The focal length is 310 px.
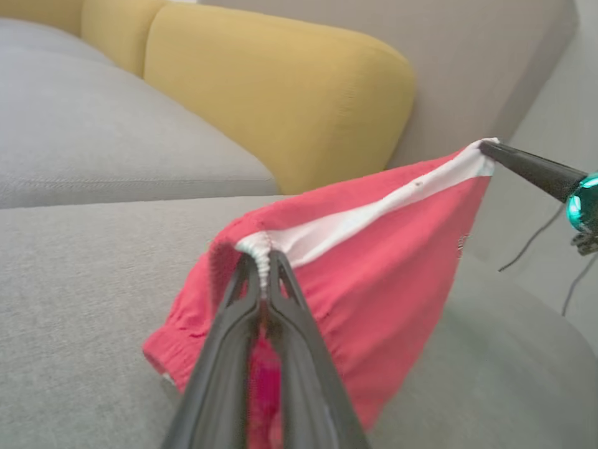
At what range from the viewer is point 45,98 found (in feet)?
1.889

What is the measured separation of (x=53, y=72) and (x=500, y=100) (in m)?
1.140

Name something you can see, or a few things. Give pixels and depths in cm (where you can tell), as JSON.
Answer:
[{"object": "garment", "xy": [393, 299]}, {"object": "seat", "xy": [20, 299], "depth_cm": 17.4}, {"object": "yellow backrest", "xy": [275, 93], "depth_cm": 78.5}, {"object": "green light", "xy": [591, 196]}]

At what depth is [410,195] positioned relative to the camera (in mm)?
196

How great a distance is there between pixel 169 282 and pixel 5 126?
48.9 centimetres

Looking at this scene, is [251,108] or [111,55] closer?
[251,108]

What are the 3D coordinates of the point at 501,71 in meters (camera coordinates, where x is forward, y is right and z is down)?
(0.746, 0.461, -0.350)

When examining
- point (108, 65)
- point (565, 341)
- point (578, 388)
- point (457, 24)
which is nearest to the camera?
point (578, 388)

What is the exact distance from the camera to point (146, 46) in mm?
1312

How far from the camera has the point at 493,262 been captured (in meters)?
0.981

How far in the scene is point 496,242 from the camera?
97.5 centimetres

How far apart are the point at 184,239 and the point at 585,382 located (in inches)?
18.84

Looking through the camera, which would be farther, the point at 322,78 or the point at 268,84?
the point at 268,84

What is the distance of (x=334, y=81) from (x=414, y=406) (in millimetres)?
636

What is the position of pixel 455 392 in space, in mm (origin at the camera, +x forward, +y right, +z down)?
(258, 130, 140)

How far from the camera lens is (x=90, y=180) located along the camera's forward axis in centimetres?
42.4

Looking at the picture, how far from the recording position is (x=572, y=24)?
0.753 m

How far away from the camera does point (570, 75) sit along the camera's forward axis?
0.843 meters
